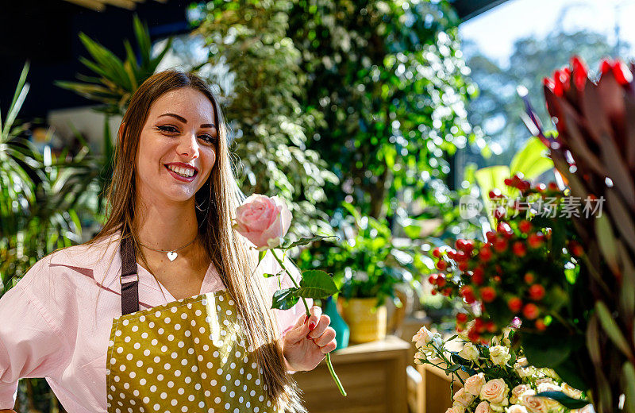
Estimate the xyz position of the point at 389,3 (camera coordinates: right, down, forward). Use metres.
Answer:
(0.40, -1.14, 3.04)

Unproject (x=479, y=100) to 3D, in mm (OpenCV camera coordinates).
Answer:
(1022, -667, 3412)

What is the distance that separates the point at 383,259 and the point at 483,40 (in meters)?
1.59

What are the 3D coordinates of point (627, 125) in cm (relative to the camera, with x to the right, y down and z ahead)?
(33, -9, 57)

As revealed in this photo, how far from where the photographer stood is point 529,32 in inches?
115

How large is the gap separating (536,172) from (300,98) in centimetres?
136

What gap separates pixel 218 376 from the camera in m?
1.23

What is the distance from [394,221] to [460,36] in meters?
1.26

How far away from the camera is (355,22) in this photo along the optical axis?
3131 mm

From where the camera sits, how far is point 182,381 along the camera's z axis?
3.99ft

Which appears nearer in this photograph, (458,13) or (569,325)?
(569,325)

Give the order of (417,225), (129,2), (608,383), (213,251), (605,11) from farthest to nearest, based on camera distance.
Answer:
1. (129,2)
2. (417,225)
3. (605,11)
4. (213,251)
5. (608,383)

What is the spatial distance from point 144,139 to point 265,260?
0.45 m

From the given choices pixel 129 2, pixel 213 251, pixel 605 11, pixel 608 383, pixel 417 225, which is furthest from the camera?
pixel 129 2

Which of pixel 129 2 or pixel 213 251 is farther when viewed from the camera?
pixel 129 2

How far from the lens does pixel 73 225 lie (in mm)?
3154

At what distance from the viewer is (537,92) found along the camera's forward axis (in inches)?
116

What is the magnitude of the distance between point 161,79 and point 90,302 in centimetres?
58

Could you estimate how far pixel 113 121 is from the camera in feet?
17.0

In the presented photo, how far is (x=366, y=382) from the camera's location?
9.16ft

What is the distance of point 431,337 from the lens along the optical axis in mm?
1073

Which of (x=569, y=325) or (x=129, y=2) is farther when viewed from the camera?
(x=129, y=2)

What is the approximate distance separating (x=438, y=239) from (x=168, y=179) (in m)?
1.99
